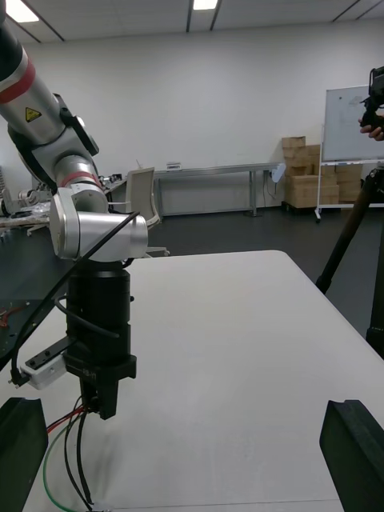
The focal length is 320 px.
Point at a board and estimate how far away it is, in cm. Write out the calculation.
Position in the image: (342, 136)
Opposite edges: (350, 88), (353, 161)
Size in the image = sqrt((353 - 350)**2 + (161 - 88)**2) = 73 px
Real size ~ 94.5 cm
Depth = focal length * real size / size in the image = 320 * 94.5 / 73 = 414.2 cm
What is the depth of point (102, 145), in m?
5.156
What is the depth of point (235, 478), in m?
0.372
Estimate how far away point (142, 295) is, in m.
0.892
